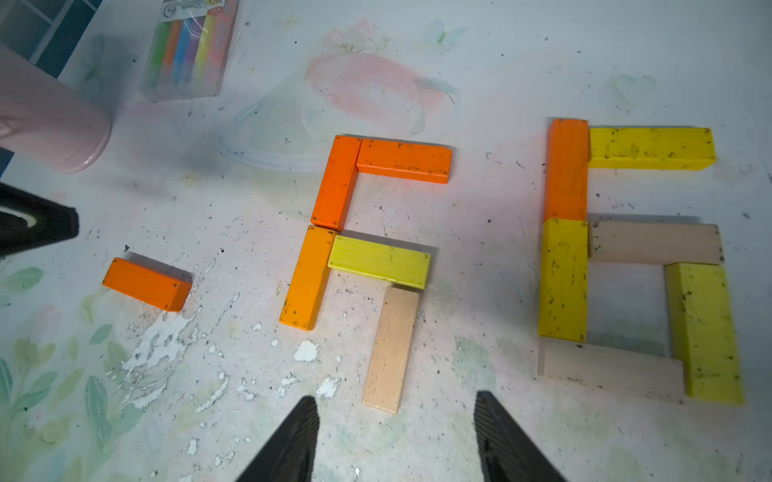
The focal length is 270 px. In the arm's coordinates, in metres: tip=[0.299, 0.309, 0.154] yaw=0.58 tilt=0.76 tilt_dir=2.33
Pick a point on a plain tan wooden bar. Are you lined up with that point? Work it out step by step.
Plain tan wooden bar: at (390, 348)
Spot straight below the gripper: (418, 363)
Error right in the picture: about -0.021 m
Error up in the picture: about 0.011 m
Picture right, in the arm's axes = (cos(yaw), sin(yaw)) = (cos(0.58), sin(0.58)) = (0.836, 0.548)
Picture up, in the arm's axes = (-sin(yaw), cos(yaw)) = (-0.548, 0.836)
Move = error right * picture right + error up * picture up = -0.021 * (0.836, 0.548) + 0.011 * (-0.548, 0.836) = (-0.024, -0.002) m
Goal = tip + move = (0.299, 0.309) + (-0.024, -0.002) = (0.275, 0.307) m
Length of the move = sqrt((-0.024)^2 + (-0.002)^2) = 0.024 m
Lined up (within 0.02 m)? 0.024 >= 0.02, so no
